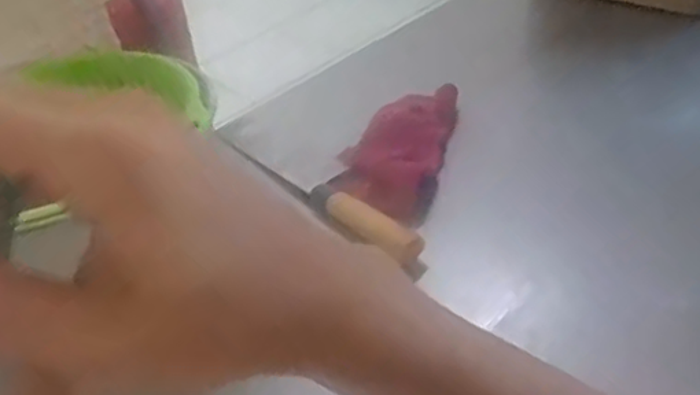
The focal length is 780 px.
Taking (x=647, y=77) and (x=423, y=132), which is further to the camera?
(x=647, y=77)

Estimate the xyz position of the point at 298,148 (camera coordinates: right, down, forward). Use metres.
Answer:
(-0.051, -0.049, 0.788)

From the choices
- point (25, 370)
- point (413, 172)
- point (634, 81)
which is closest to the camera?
point (25, 370)

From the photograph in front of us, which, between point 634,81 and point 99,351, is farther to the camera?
point 634,81

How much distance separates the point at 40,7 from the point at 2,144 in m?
0.562

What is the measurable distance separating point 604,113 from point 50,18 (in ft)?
1.810

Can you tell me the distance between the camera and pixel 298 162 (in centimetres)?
77.0

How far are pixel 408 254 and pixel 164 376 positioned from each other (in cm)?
43.4

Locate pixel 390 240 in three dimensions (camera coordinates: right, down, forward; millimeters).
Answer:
(34, 35, 650)

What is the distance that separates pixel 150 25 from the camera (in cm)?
84.2

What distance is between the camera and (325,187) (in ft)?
2.388

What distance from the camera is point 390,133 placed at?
733 mm

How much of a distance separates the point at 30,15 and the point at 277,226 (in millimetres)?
561

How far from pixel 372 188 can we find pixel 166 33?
310 mm

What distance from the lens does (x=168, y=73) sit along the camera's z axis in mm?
650

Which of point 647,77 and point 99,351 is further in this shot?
point 647,77

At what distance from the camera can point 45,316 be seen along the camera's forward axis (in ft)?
0.665

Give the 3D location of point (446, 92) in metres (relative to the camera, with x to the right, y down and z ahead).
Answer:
(0.102, -0.110, 0.812)

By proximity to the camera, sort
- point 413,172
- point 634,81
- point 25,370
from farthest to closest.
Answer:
point 634,81, point 413,172, point 25,370

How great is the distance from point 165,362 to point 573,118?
0.685 meters

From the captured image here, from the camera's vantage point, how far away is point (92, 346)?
208 millimetres

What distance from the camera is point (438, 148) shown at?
28.71 inches

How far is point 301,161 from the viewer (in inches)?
30.44
